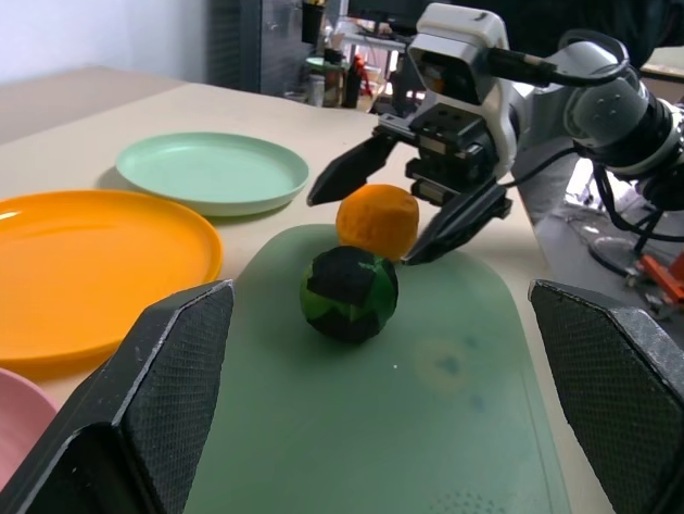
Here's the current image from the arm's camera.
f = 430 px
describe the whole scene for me A light-coloured table holds a green mat or board with an orange ball-like item and a dark green patterned ball on it, with mint, orange and pink plates to the left. Another robot arm with a black two-finger gripper reaches in from the upper right, around the orange item. Black gripper fingers frame the bottom corners, and there's a cluttered workspace behind.
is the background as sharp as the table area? No, it's a bit blurrier.
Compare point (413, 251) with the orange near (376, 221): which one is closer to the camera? point (413, 251)
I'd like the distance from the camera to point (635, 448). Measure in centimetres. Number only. 6.4
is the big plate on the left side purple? No, it's orange-yellow.
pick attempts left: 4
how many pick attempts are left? 4 attempts
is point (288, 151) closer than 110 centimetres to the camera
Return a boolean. true
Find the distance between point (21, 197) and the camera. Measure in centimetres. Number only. 33.3
